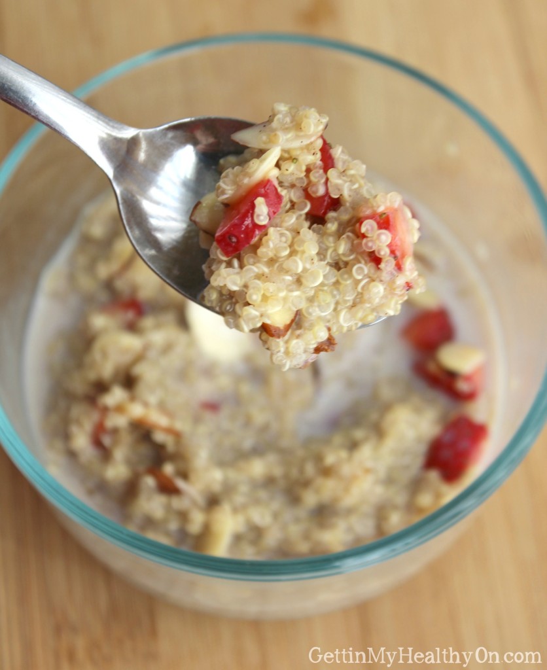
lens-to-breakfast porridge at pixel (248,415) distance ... 12 inches
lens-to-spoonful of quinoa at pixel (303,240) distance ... 9 inches
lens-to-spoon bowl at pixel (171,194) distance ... 10 inches
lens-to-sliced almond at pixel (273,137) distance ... 9 inches
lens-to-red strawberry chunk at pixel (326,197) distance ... 9 inches
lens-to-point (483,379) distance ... 12 inches
